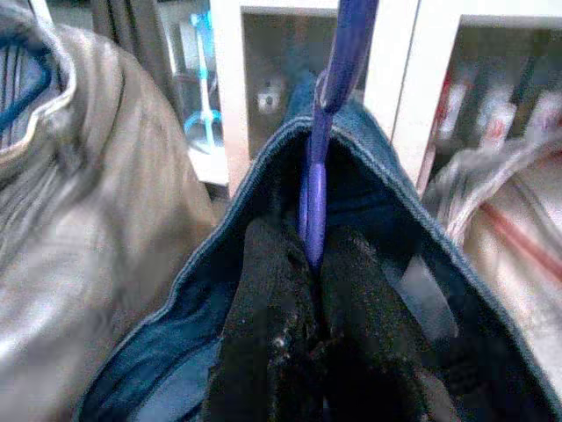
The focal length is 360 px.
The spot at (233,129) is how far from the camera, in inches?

31.3 inches, roughly.

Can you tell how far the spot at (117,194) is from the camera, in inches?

Somewhere near 11.0 inches.

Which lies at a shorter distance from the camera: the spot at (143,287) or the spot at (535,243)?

The spot at (535,243) is closest.

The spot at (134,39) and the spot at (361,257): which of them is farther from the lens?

I'd go with the spot at (134,39).

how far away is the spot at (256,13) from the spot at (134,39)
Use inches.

Around 21.6 inches.

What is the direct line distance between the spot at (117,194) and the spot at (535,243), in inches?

Looks like 11.3 inches.

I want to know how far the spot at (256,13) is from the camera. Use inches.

Maybe 25.6 inches.

